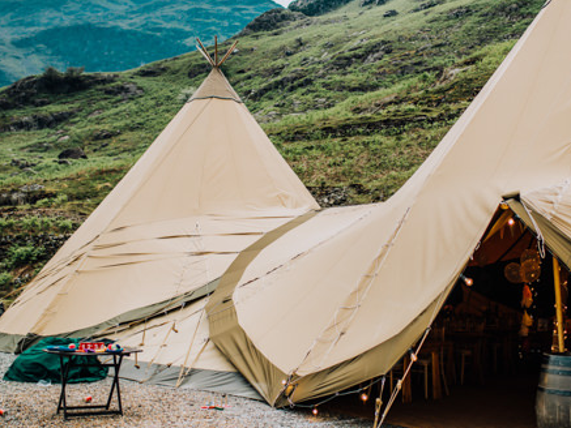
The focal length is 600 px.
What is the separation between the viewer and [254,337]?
25.1 feet

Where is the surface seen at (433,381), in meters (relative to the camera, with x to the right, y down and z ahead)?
(1.89, 2.14, 7.71)

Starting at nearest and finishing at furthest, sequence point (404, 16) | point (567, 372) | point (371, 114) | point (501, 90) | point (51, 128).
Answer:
point (567, 372) → point (501, 90) → point (371, 114) → point (51, 128) → point (404, 16)

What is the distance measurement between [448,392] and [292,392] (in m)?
2.64

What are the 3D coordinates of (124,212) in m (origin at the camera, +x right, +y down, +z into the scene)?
(-3.00, -0.05, 11.43)

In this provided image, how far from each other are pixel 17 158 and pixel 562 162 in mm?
45069

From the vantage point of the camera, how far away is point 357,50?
61550 millimetres

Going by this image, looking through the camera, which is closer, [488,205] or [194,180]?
[488,205]

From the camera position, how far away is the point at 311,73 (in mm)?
58925

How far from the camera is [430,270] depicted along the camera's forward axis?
589 centimetres

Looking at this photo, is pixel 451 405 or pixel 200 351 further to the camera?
pixel 200 351

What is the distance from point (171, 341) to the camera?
30.6 feet

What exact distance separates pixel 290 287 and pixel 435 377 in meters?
2.17

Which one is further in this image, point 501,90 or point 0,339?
point 0,339

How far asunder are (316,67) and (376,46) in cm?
667

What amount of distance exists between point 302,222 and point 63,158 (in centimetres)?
3733

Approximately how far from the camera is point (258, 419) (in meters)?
6.38

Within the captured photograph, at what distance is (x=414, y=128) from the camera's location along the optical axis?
95.0 ft

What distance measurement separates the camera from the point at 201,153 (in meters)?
12.4

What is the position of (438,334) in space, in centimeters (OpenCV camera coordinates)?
(208, 163, 813)

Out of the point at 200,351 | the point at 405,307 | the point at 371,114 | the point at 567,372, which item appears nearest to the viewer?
the point at 567,372

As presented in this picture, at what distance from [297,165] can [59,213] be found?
34.3 ft

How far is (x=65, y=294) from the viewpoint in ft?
34.4
